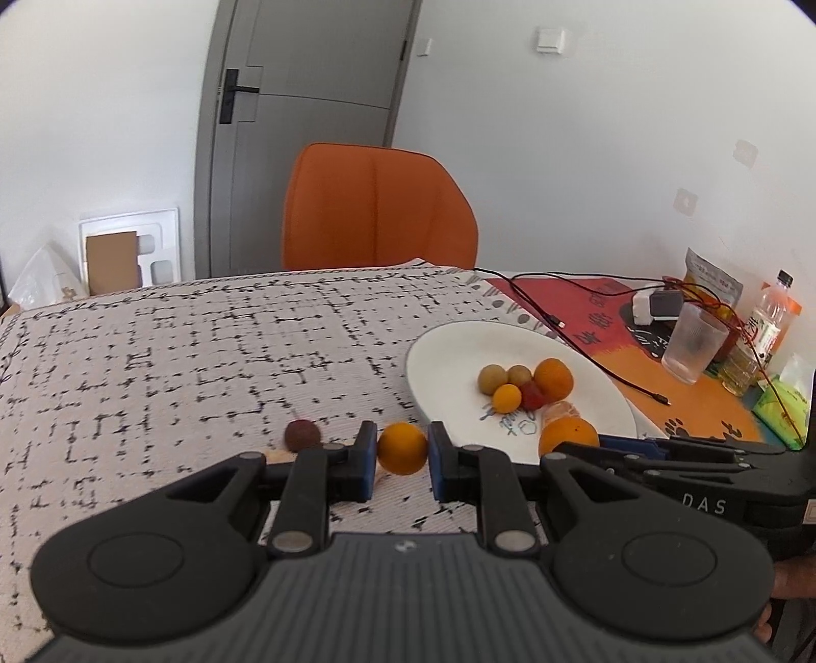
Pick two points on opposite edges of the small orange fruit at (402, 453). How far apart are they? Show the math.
True span ≈ 2.1 cm
Opposite edges: (402, 422), (402, 475)
Apparent span = 475 − 422 = 53 px
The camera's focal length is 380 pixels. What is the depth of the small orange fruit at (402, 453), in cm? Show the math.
Depth = focal length × true span / apparent span = 380 × 2.1 / 53 = 15.1 cm
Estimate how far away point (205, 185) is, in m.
1.32
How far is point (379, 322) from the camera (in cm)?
40.8
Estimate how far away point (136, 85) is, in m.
0.93
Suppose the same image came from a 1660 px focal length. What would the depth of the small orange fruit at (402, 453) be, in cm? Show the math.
Depth = focal length × true span / apparent span = 1660 × 2.1 / 53 = 65.8 cm
